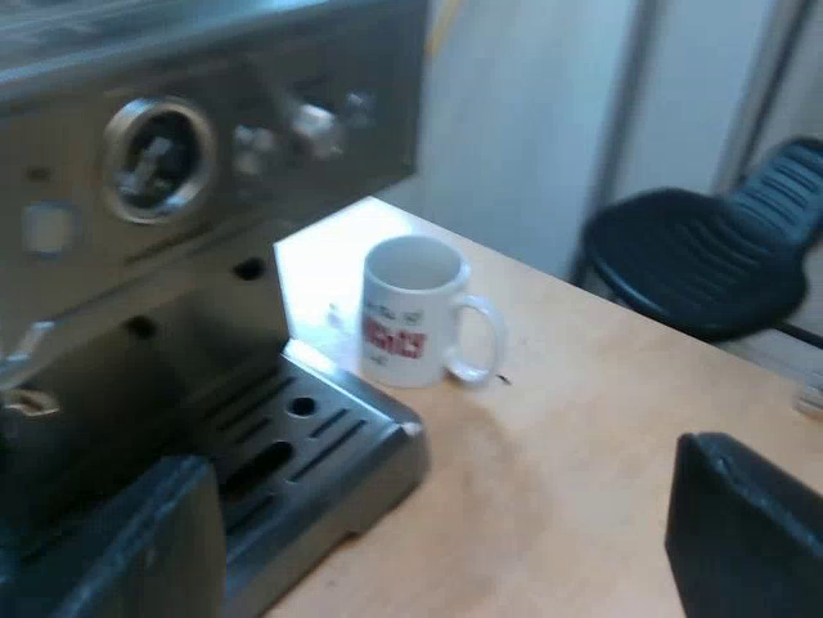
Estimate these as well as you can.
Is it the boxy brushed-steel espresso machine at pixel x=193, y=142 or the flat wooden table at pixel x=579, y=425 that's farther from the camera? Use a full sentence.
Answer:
Comparing the flat wooden table at pixel x=579, y=425 and the boxy brushed-steel espresso machine at pixel x=193, y=142, the more distant object is the flat wooden table.
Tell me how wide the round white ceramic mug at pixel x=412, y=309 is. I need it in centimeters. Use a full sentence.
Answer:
Measured across, the round white ceramic mug at pixel x=412, y=309 comes to 10.0 cm.
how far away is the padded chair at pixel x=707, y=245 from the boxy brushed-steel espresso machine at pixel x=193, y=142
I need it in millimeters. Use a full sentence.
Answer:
The distance separating the boxy brushed-steel espresso machine at pixel x=193, y=142 and the padded chair at pixel x=707, y=245 is roughly 1007 mm.
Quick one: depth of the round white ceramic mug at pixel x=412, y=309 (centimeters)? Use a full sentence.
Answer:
The distance from the camera to the round white ceramic mug at pixel x=412, y=309 is 55.5 cm.
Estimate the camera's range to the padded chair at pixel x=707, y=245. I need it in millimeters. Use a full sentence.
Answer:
The padded chair at pixel x=707, y=245 is at a depth of 1151 mm.
